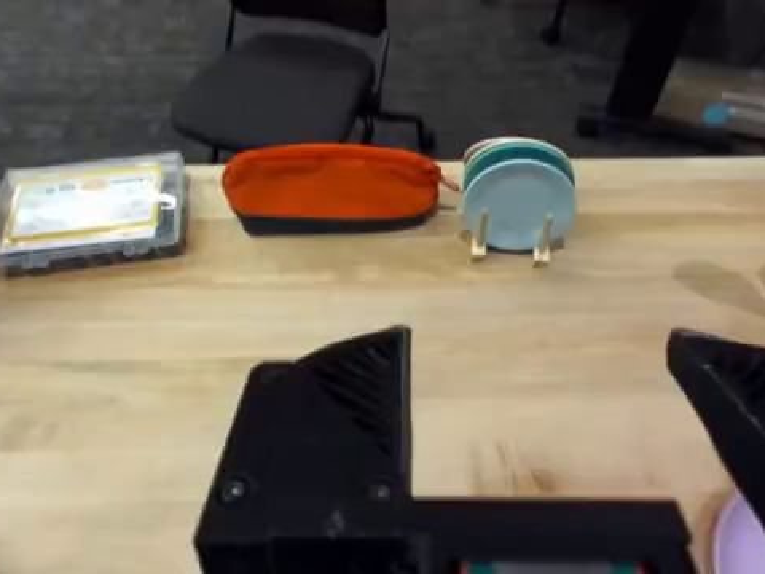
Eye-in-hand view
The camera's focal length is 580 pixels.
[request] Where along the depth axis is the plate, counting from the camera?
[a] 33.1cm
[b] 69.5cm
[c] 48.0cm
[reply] c
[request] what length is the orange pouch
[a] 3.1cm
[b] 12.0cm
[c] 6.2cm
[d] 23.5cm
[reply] d
